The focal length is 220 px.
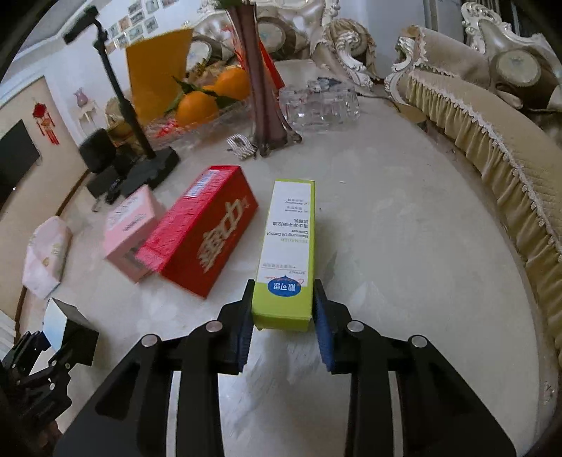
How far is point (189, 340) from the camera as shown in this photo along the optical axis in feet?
0.212

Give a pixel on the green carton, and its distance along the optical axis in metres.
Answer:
(290, 246), 0.116 metres

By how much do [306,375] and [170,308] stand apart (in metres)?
0.116

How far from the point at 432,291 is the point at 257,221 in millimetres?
153

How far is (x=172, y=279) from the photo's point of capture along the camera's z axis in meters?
0.125

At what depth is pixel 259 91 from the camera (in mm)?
219

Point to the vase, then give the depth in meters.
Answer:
(261, 87), 0.215 meters

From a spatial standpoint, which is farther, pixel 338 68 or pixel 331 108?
pixel 338 68

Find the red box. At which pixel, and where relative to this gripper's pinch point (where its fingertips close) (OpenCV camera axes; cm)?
(203,238), offset (-5.8, -3.1, 1.6)

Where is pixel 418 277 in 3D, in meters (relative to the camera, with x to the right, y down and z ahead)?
(0.094, 0.033, 0.128)

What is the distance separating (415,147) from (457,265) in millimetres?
169

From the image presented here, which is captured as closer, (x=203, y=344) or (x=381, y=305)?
(x=203, y=344)

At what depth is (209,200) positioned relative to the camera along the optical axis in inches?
5.78

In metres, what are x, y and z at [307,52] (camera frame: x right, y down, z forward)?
(0.163, -1.232, 1.112)

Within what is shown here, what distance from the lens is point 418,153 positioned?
21.5 cm

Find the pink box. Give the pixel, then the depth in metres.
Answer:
[131,229], 0.148 metres

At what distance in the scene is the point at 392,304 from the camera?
0.121m

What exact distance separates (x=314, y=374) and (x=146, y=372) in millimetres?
93

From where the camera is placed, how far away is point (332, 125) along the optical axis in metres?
0.285

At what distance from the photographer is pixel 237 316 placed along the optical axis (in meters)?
0.084

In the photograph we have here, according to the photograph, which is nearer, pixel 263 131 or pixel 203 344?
pixel 203 344
